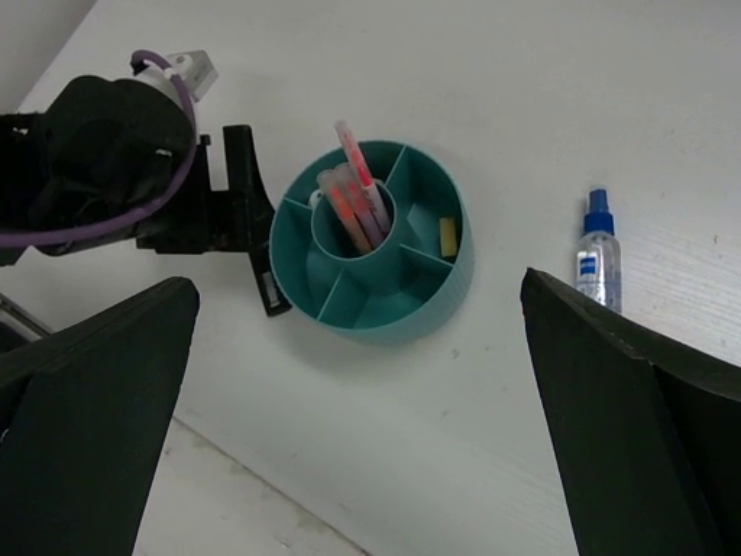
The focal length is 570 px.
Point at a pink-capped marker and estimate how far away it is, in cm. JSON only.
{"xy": [350, 146], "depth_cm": 37.6}
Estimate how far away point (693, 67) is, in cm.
49.8
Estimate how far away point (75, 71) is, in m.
0.712
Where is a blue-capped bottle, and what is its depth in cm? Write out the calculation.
Position in the image: (598, 277)
Opposite edges: (578, 251), (620, 250)
Span in pixels = √((620 − 578)² + (251 − 250)²) = 42 px
True span ≈ 3.1 cm
Depth = focal length × true span ÷ span in pixels = 570 × 3.1 ÷ 42 = 42.1 cm
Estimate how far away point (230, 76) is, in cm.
63.9
